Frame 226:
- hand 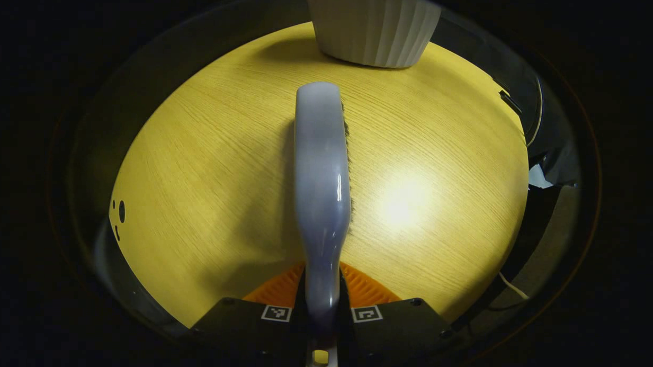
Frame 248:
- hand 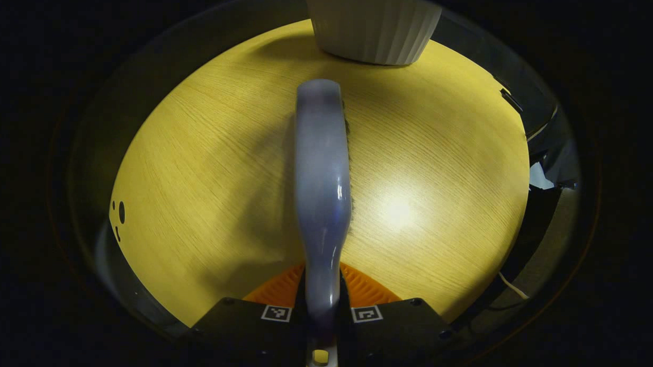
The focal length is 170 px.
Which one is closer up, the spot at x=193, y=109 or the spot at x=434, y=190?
spot at x=434, y=190
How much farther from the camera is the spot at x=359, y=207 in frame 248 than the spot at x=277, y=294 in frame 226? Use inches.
2.7
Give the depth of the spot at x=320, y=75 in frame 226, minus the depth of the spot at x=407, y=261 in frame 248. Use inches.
1.7
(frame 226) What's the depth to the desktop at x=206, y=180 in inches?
6.1
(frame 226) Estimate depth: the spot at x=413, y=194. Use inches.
5.9
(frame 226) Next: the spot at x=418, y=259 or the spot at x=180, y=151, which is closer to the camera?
spot at x=418, y=259
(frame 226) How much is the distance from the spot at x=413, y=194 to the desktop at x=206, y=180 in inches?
8.6
